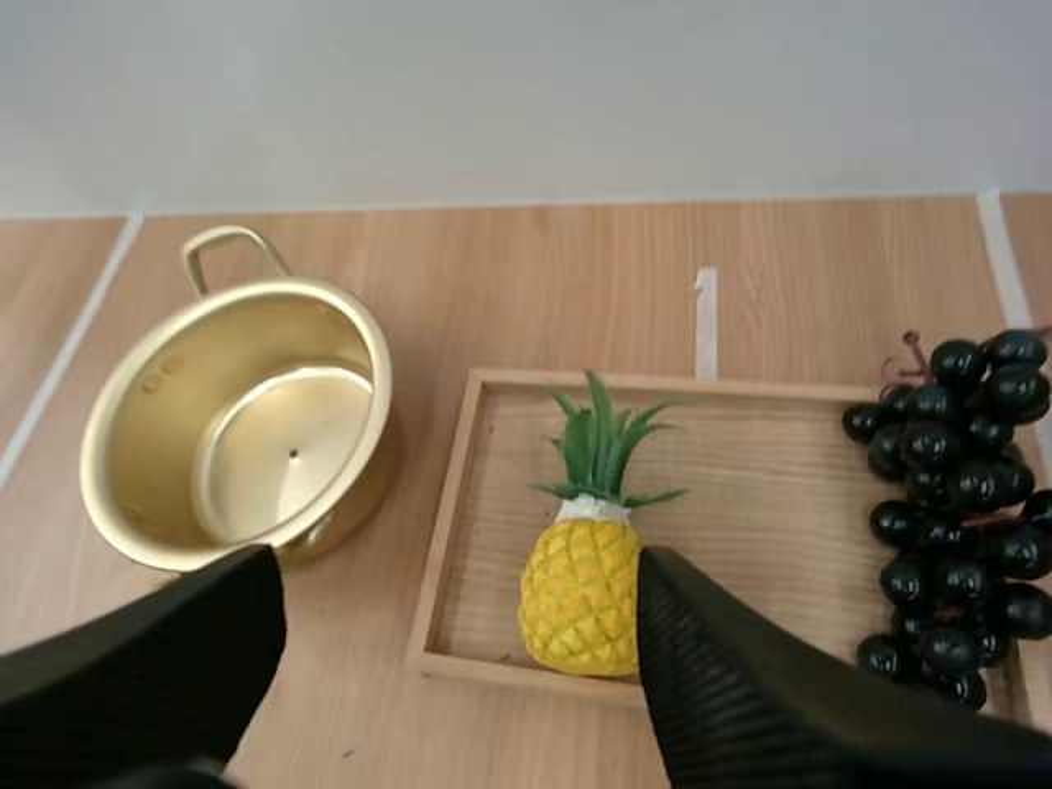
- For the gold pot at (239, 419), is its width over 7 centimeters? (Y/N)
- Y
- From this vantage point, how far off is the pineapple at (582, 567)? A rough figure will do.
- Approx. 26 centimeters
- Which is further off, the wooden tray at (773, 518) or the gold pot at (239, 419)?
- The gold pot
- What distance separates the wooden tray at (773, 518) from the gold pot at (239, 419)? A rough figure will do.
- Approx. 31 centimeters
